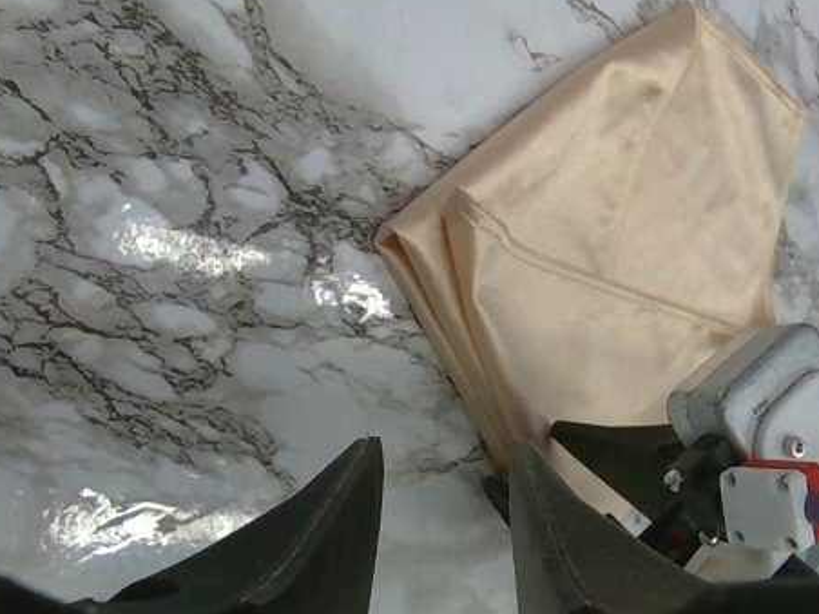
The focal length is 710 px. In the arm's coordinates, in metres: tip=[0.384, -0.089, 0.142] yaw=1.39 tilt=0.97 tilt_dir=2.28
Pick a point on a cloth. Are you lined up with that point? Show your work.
Cloth: pixel (591, 252)
Going straight down, the gripper lands at: (207, 373)
Gap right in the picture ≈ 0.196 m
Gap up in the picture ≈ 0.037 m
Picture right, in the arm's axes = (cos(yaw), sin(yaw)) = (cos(1.39), sin(1.39)) = (0.180, 0.984)
Picture up, in the arm's axes = (-sin(yaw), cos(yaw)) = (-0.984, 0.180)
Move = gap right × picture right + gap up × picture up = 0.196 × (0.180, 0.984) + 0.037 × (-0.984, 0.180) = (-0.001, 0.200) m
Target = tip + move = (0.384, -0.089) + (-0.001, 0.200) = (0.383, 0.111) m
Distance to move = √((-0.001)² + 0.200²) = 0.200 m
Lined up (within 0.02 m)? 0.200 ≥ 0.02, so no
